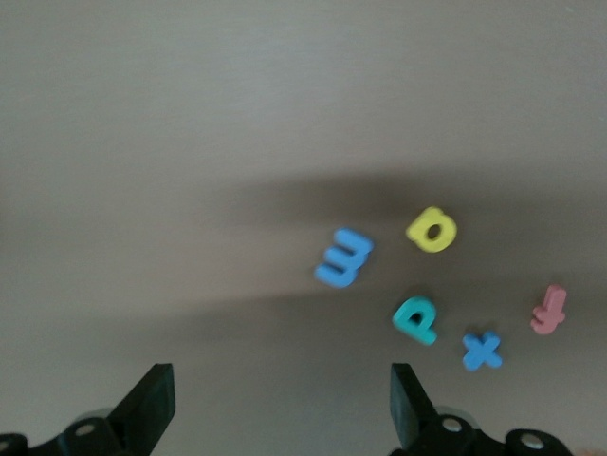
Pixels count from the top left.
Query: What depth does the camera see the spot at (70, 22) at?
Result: 21.0 cm
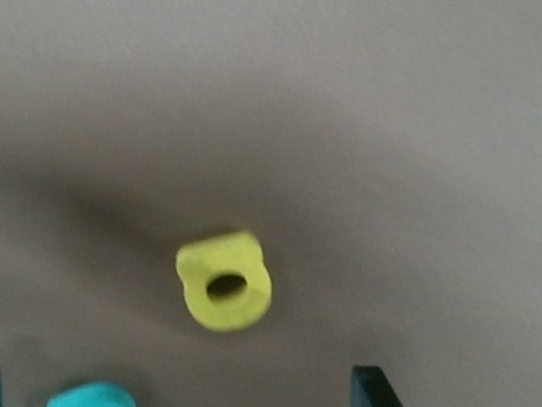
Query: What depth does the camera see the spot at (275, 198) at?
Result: 17.1 cm
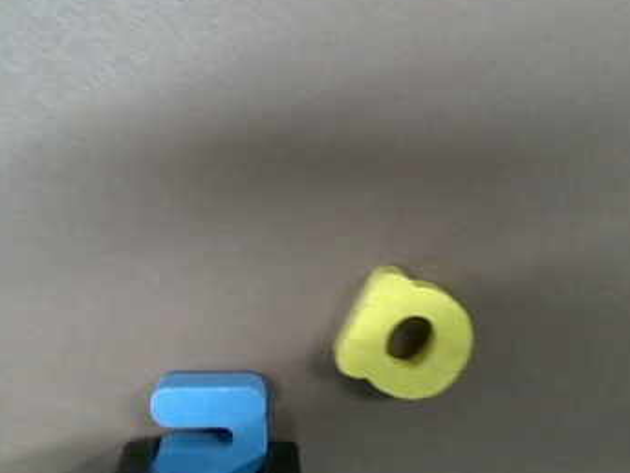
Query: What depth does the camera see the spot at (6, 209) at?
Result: 14.3 cm
